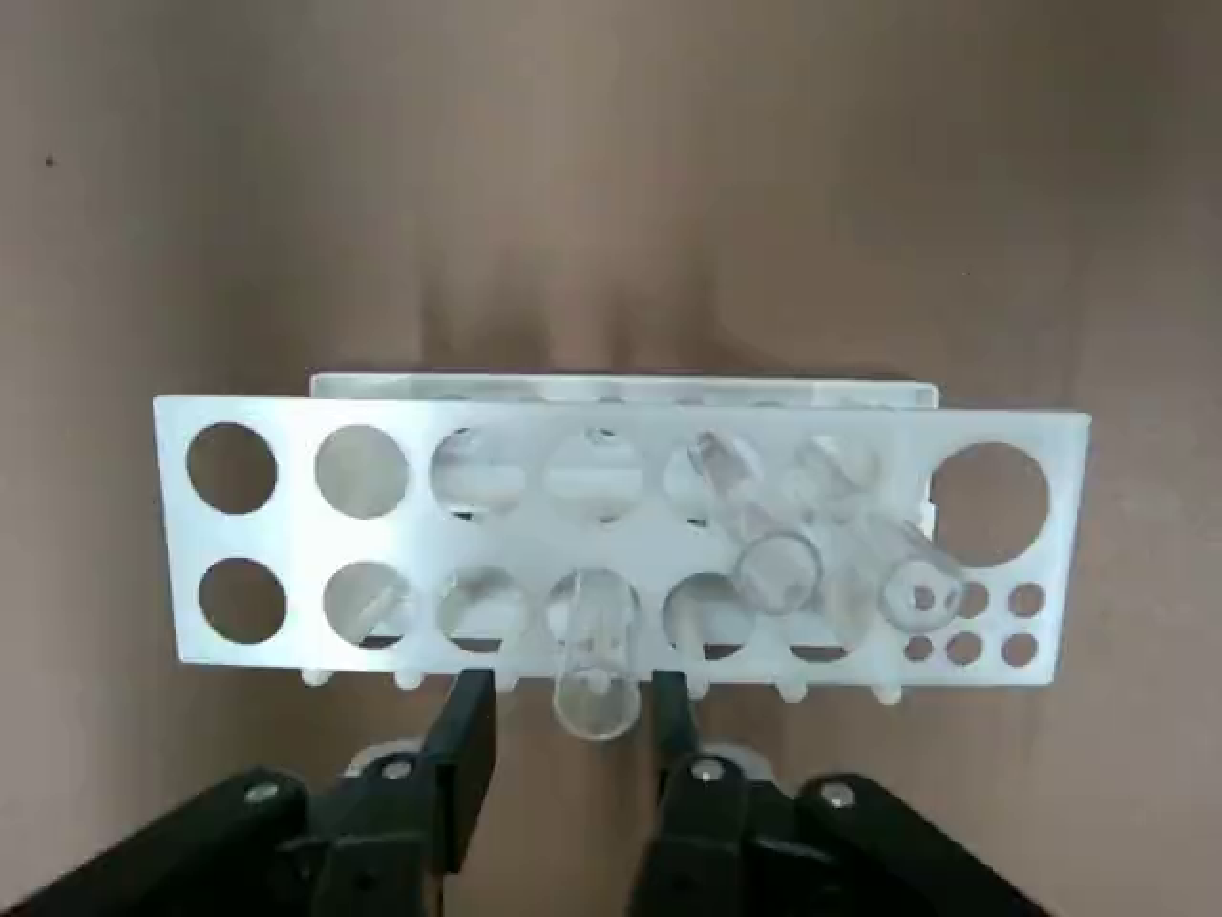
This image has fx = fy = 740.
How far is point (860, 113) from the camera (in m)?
0.249
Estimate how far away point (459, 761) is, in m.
0.117
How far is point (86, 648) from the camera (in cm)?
29.5
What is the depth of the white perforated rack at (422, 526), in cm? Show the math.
Real size ~ 22.1 cm
Edges: (167, 522), (1072, 547)
Size in pixels = sqrt((1072 - 167)**2 + (547 - 522)**2) = 905 px
Depth = focal length * real size / size in pixels = 740 * 22.1 / 905 = 18.1 cm
